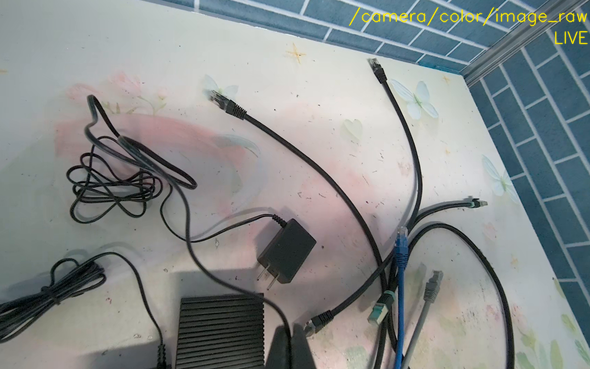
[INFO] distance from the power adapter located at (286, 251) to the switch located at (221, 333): 83 mm
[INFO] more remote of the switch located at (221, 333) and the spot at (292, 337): the switch located at (221, 333)
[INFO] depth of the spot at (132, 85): 244 mm
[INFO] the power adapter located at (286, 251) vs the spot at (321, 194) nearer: the power adapter located at (286, 251)
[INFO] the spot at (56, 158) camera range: 193 mm
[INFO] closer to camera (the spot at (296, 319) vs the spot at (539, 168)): the spot at (296, 319)
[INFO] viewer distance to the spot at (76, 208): 185 mm
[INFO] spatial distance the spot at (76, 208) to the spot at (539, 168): 790 mm
